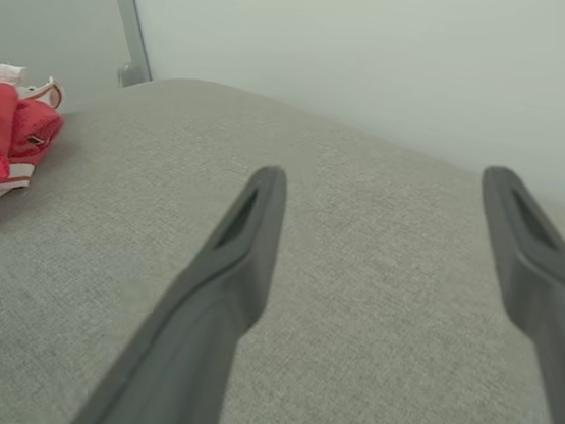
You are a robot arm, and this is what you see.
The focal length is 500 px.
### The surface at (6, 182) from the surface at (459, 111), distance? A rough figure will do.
18 inches

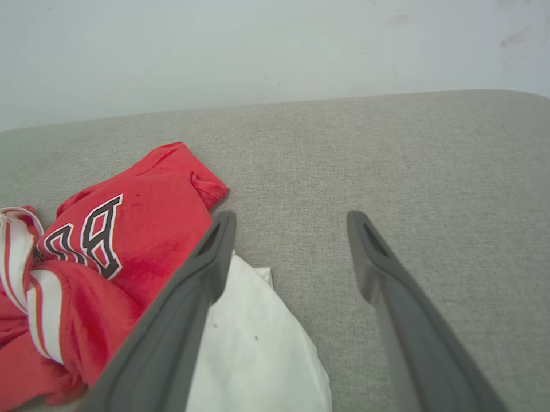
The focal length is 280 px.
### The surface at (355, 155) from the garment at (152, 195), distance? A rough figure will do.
8 inches

